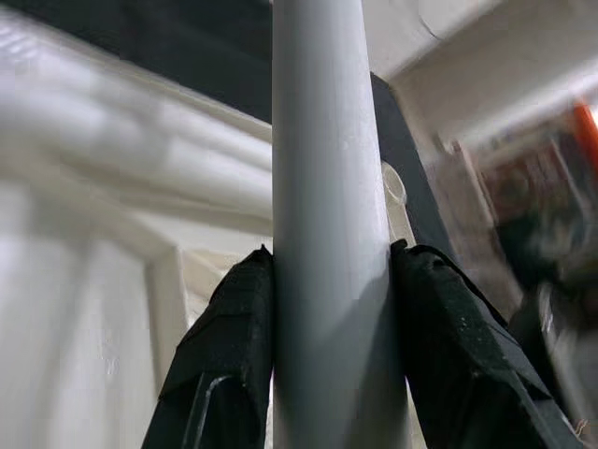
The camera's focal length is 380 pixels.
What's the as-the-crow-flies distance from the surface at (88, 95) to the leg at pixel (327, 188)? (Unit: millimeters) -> Approx. 171 millimeters.
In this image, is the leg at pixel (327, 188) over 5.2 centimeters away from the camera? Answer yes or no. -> Yes.
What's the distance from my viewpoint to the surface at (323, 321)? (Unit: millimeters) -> Approx. 81 millimeters.
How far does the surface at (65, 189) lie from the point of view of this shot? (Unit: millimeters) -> Approx. 190 millimeters.
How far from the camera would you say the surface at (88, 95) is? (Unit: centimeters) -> Approx. 20.0 centimeters.
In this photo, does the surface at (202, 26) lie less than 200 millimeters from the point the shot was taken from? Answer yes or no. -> No.
